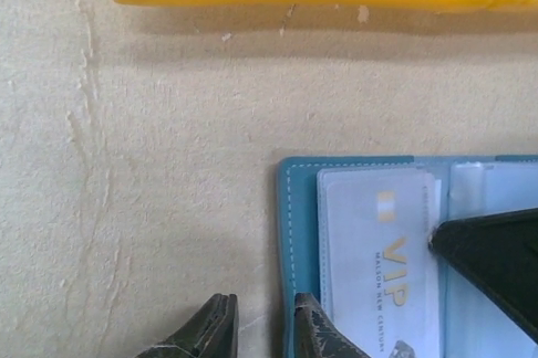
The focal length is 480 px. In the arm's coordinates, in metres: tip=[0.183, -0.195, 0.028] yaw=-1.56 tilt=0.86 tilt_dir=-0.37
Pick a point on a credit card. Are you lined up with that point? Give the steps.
Credit card: pixel (378, 204)
Going straight down, the gripper lands at: (245, 294)
Gap right in the picture ≈ 0.048 m
Gap up in the picture ≈ 0.031 m
Picture right, in the arm's axes = (cos(yaw), sin(yaw)) = (cos(-1.56), sin(-1.56)) = (0.011, -1.000)
Picture up, in the arm's axes = (-sin(yaw), cos(yaw)) = (1.000, 0.011)
Move = gap right × picture right + gap up × picture up = 0.048 × (0.011, -1.000) + 0.031 × (1.000, 0.011) = (0.032, -0.048) m
New position = tip + move = (0.183, -0.195) + (0.032, -0.048) = (0.215, -0.243) m
Distance to move = √(0.032² + (-0.048)²) = 0.058 m
Lined up (within 0.02 m)? 0.058 ≥ 0.02, so no
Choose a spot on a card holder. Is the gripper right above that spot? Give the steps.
Card holder: pixel (486, 185)
Going straight down, the gripper lands at: (245, 294)
Gap right in the picture ≈ 0.099 m
Gap up in the picture ≈ 0.040 m
Picture right, in the arm's axes = (cos(yaw), sin(yaw)) = (cos(-1.56), sin(-1.56)) = (0.011, -1.000)
Picture up, in the arm's axes = (-sin(yaw), cos(yaw)) = (1.000, 0.011)
Move = gap right × picture right + gap up × picture up = 0.099 × (0.011, -1.000) + 0.040 × (1.000, 0.011) = (0.041, -0.099) m
New position = tip + move = (0.183, -0.195) + (0.041, -0.099) = (0.224, -0.294) m
Distance to move = √(0.041² + (-0.099)²) = 0.107 m
Lined up (within 0.02 m)? 0.107 ≥ 0.02, so no
